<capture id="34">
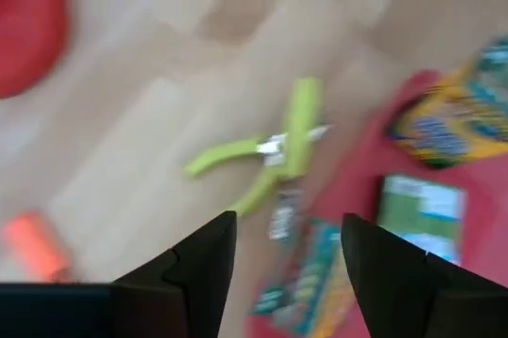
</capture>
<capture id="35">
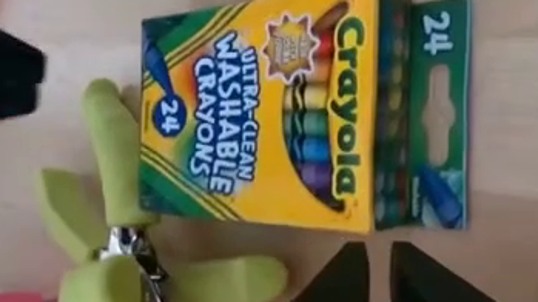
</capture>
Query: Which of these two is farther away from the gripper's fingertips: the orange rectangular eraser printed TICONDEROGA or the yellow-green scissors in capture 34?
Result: orange rectangular eraser printed TICONDEROGA
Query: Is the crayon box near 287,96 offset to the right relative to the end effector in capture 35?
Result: No
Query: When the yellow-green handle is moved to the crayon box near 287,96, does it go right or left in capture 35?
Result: right
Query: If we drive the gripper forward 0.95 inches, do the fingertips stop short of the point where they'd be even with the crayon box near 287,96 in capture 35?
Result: Yes
